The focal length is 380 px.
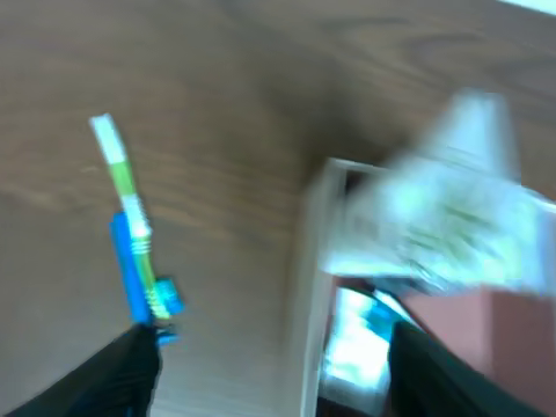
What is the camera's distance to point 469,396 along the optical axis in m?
0.06

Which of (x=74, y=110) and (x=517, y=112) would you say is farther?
(x=517, y=112)

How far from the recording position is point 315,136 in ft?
1.21

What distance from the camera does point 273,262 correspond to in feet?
1.09

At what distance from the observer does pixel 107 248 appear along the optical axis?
12.15 inches

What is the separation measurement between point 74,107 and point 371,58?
0.30 m

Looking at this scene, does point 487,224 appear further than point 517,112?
No

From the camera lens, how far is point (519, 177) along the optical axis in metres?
0.40

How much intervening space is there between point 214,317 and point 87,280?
0.11 meters

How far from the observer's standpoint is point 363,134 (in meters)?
0.38

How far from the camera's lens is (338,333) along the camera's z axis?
30.0 centimetres

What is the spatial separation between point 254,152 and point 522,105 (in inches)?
12.16

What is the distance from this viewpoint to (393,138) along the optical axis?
0.38m

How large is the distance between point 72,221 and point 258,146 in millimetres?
176

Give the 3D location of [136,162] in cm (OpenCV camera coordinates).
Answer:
(-12.7, -4.1, 33.0)

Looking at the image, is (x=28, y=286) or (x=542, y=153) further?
(x=542, y=153)

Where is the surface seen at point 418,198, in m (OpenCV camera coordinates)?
(0.067, -0.005, 0.182)
